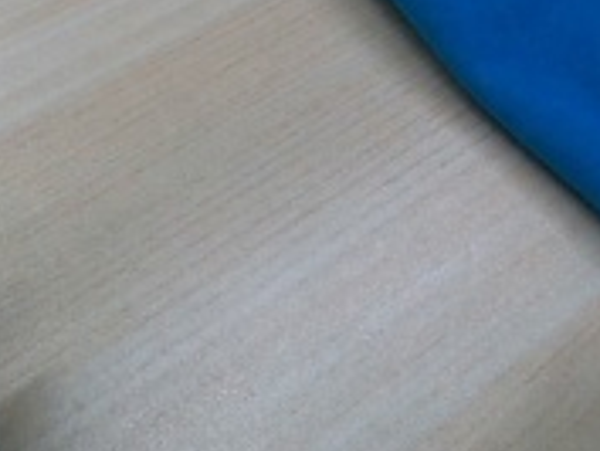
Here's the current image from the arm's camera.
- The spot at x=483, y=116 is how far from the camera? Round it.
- 5 in
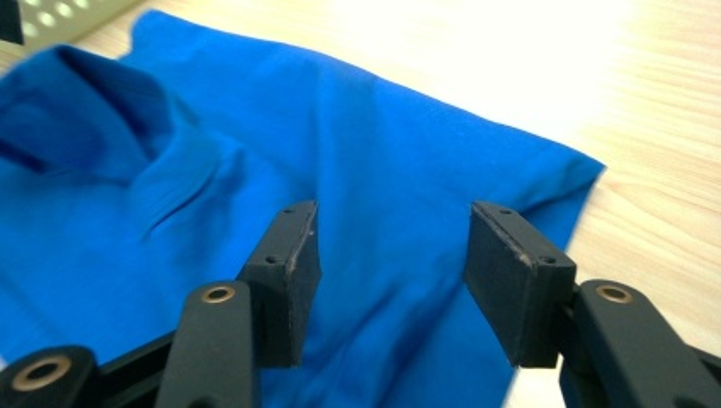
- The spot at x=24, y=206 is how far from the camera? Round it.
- 8 in
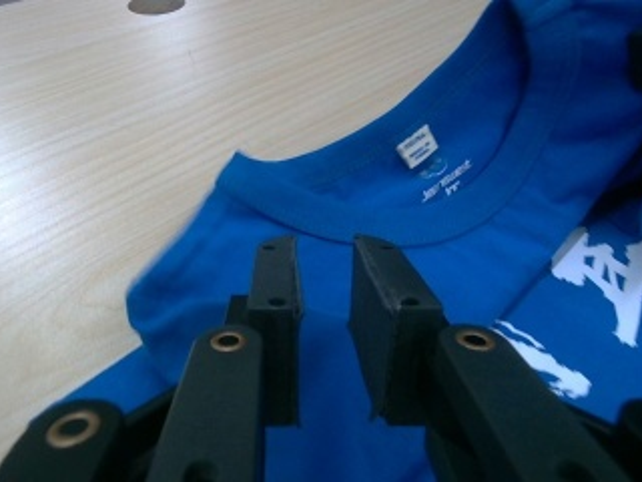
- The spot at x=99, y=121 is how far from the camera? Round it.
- 10 in
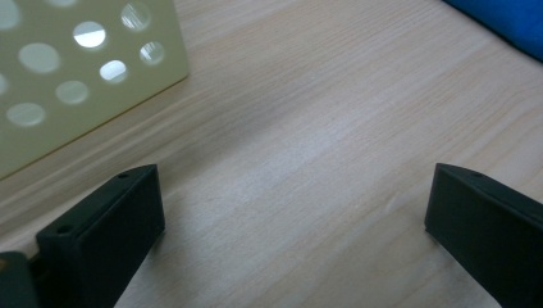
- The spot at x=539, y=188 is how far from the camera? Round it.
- 4 in
